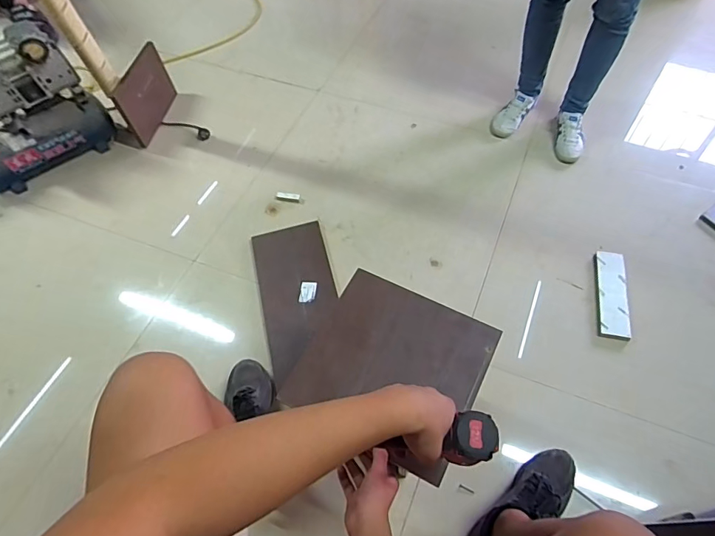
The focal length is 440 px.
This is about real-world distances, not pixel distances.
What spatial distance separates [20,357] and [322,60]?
1414mm

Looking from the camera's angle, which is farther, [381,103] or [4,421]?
[381,103]

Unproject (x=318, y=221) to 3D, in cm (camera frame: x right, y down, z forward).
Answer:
(-11.2, -13.9, 135.5)

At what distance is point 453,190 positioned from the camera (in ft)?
4.54

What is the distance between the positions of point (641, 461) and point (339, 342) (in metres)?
0.76

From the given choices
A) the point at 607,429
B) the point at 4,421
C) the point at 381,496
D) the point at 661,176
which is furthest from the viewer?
the point at 661,176

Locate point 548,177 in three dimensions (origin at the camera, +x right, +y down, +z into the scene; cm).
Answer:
(60.9, -28.7, 134.3)

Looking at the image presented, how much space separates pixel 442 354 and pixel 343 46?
60.31 inches

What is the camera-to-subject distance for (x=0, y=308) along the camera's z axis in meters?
1.33

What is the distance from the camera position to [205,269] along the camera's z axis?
4.320 ft

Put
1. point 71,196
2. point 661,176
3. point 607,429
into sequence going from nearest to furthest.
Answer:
1. point 607,429
2. point 661,176
3. point 71,196

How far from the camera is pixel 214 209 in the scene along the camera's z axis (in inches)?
55.35

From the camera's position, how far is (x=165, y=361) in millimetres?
602

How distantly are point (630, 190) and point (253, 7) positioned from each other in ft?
5.80

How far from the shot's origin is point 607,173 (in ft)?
4.77

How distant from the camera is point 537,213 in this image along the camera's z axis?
1.27 metres

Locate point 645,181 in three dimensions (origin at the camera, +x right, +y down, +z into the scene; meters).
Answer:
(0.965, -0.290, 1.383)

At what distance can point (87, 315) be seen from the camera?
129.9 centimetres

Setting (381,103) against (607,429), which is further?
(381,103)

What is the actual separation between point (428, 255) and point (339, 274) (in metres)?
0.26

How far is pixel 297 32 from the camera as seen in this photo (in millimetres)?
1927

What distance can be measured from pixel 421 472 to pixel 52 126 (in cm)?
151.6

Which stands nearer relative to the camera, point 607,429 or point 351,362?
point 351,362
